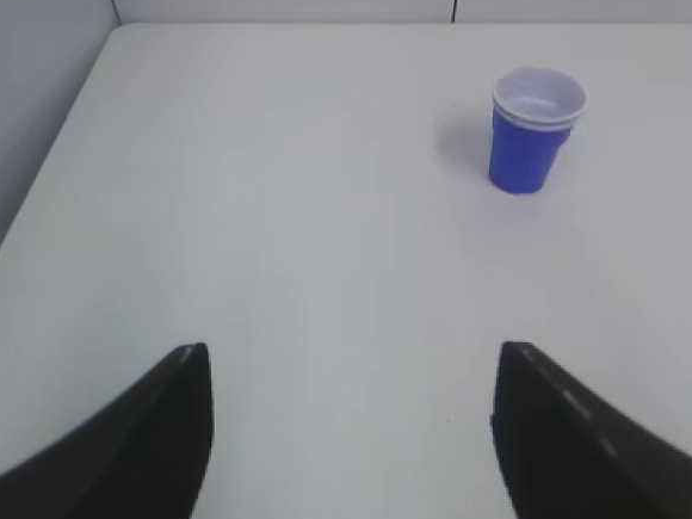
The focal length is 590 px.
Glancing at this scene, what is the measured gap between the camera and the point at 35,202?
51.3cm

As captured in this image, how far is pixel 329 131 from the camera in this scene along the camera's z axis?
0.572 m

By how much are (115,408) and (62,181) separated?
19.63 inches

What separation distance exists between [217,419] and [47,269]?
0.198 metres

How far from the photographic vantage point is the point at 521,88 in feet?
1.677

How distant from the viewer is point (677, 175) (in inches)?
20.80

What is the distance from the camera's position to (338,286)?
454 mm

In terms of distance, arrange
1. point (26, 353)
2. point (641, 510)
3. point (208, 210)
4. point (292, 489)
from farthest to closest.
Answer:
1. point (208, 210)
2. point (26, 353)
3. point (292, 489)
4. point (641, 510)

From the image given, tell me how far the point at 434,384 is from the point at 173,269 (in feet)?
0.723

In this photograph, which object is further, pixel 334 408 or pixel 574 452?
pixel 334 408

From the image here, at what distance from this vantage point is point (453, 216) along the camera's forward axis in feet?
1.640

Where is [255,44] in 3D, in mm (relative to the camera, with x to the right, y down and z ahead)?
(-104, -249, 670)

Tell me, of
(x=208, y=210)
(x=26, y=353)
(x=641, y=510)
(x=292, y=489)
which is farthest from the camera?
(x=208, y=210)

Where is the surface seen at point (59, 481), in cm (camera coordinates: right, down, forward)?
(-3.5, 2.7, 7.3)

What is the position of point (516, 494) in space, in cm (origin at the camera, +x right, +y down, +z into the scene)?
(3.1, 4.3, 11.0)

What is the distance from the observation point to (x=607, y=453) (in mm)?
79

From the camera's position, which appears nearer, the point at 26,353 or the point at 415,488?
the point at 415,488

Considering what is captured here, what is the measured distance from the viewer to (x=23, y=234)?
49.0 centimetres

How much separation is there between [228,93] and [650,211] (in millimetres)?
420

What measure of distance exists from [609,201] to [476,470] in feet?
0.895

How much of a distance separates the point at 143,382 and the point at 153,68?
0.615 m

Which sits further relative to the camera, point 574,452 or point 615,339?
point 615,339

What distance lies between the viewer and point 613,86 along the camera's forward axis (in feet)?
2.014
